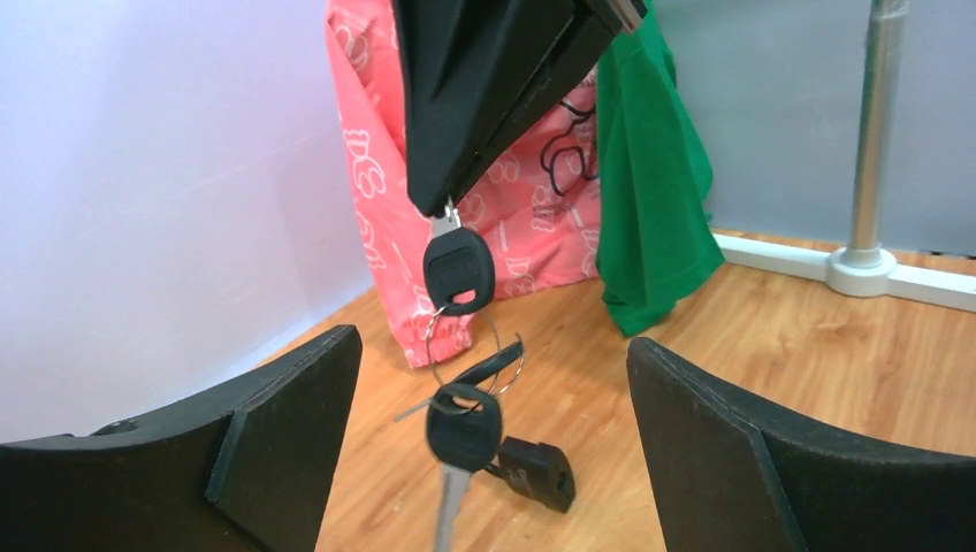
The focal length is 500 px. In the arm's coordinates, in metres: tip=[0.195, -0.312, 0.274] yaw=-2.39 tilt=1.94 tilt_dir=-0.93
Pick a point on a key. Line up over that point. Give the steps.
Key: pixel (458, 265)
Where the gripper would land: below the picture
Gap right in the picture ≈ -0.007 m
Gap up in the picture ≈ 0.022 m
Picture right, in the arm's axes = (cos(yaw), sin(yaw)) = (cos(-2.39), sin(-2.39)) = (-0.731, -0.683)
Picture up, in the arm's axes = (-sin(yaw), cos(yaw)) = (0.683, -0.731)
Move = gap right × picture right + gap up × picture up = -0.007 × (-0.731, -0.683) + 0.022 × (0.683, -0.731) = (0.020, -0.011) m
Goal = tip + move = (0.195, -0.312) + (0.020, -0.011) = (0.215, -0.323) m
Distance to move = √(0.020² + (-0.011)²) = 0.023 m
Lined up before moving (within 0.02 m)? 0.023 ≥ 0.02, so no
